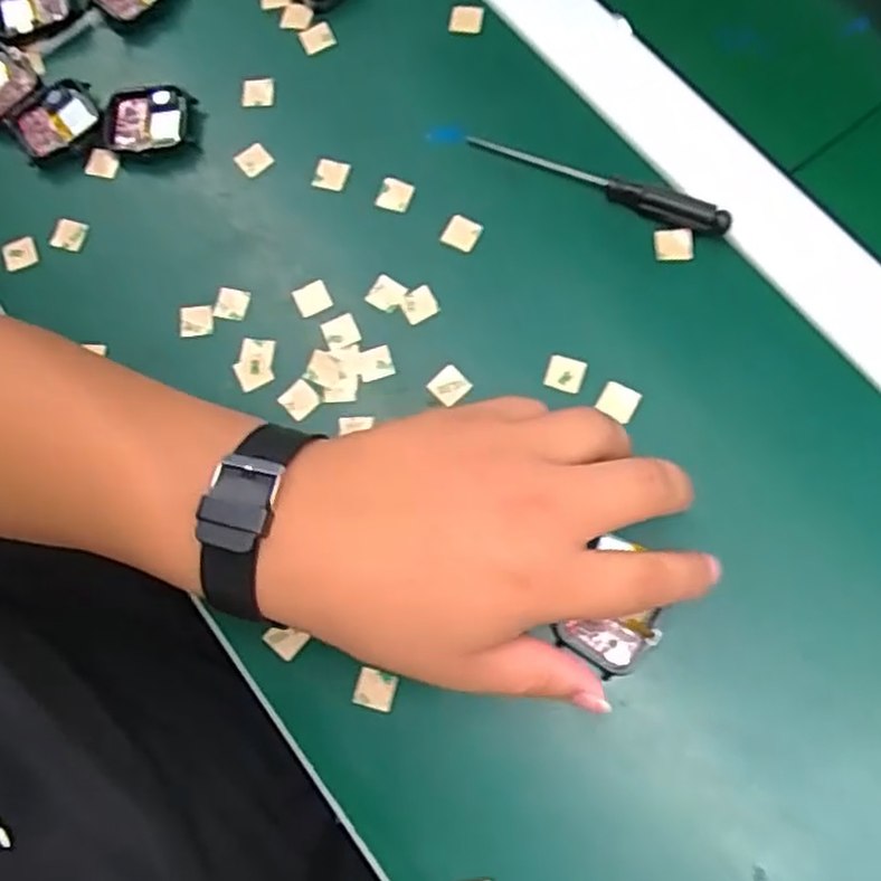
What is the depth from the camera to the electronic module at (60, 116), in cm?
41.4
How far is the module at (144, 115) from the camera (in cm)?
41.1
